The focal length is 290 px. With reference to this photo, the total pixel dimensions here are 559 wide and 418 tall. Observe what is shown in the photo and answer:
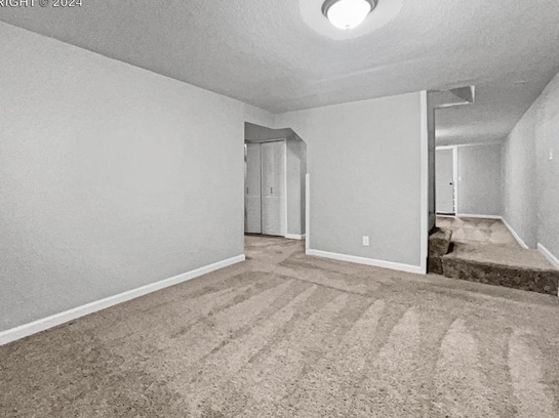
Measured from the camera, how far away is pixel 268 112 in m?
4.73

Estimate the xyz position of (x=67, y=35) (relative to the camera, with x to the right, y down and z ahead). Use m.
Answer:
(-1.59, -1.30, 2.28)

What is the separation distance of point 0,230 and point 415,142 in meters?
4.04

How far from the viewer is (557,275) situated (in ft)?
9.02

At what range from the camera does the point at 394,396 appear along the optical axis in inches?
57.7

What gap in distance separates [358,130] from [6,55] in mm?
3547

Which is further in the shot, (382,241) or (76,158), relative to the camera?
(382,241)

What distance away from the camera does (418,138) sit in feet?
11.8

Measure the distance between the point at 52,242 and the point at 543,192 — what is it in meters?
5.03

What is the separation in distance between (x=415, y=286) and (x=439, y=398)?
1791 mm

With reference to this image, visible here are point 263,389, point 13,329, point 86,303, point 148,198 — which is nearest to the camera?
point 263,389

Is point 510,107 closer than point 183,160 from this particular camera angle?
No

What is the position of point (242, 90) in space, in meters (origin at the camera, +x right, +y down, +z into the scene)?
(-0.44, -1.43, 3.62)

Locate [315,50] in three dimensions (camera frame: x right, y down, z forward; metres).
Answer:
(0.31, -1.34, 2.53)

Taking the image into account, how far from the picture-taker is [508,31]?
2.18 m

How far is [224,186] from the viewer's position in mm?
3941

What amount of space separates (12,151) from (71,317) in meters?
1.34

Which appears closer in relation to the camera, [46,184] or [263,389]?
[263,389]

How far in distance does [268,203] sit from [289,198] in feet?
1.75

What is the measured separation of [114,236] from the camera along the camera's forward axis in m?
2.74

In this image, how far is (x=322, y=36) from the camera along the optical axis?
7.51 ft

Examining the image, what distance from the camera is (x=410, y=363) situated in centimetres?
176

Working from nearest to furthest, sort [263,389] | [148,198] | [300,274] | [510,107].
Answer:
1. [263,389]
2. [148,198]
3. [300,274]
4. [510,107]
